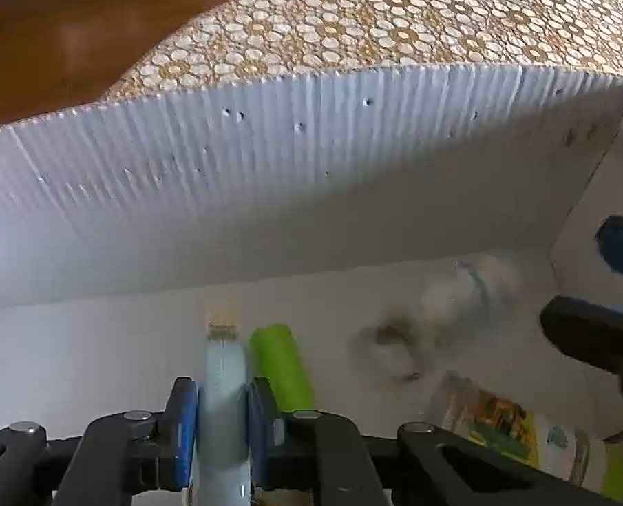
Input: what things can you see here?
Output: white box, gripper, pale bottle-like tube, green cylinder, container with a colorful label, patterned cloth
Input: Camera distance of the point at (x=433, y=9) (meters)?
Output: 0.344
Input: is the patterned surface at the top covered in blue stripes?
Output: no, it has a floral pattern
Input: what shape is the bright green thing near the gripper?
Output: it's shaped like a cylinder.
